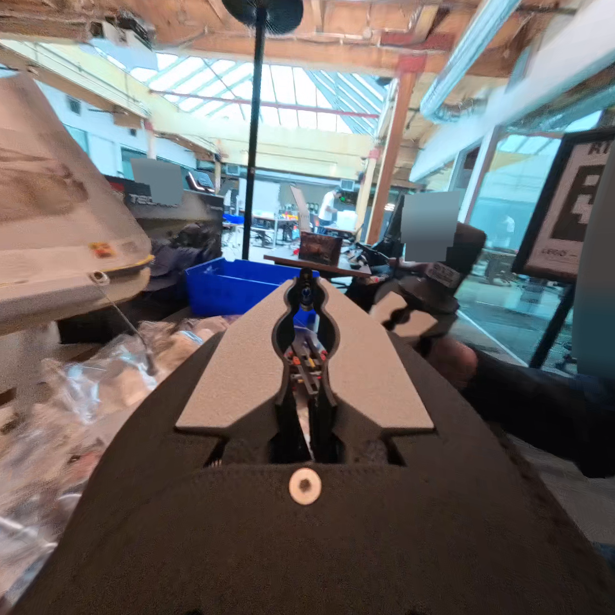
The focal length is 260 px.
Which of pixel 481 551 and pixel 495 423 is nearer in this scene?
pixel 481 551

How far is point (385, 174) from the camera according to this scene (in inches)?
145.99

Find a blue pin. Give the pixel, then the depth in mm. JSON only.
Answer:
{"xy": [305, 294], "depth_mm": 137}

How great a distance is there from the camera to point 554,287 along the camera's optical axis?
3.705 metres

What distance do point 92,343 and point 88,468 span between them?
0.285 m

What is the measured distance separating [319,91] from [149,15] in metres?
2.758

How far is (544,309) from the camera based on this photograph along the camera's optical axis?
11.915ft

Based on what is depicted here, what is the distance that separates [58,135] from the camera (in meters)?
0.233

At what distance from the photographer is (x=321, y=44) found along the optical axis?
335.8 centimetres

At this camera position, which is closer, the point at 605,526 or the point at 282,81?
the point at 605,526

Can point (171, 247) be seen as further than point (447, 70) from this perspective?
No

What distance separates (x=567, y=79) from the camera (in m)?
2.226

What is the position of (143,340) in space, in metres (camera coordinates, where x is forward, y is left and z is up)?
(0.398, 0.253, -0.050)

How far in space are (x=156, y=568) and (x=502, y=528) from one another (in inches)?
2.33

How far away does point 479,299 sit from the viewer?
13.293ft

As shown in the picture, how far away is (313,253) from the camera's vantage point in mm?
1801

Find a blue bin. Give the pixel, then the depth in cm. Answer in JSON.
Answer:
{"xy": [233, 289], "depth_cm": 55.0}

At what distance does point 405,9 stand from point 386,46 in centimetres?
34.9

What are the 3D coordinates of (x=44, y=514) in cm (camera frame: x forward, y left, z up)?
(16.9, 17.3, -13.6)
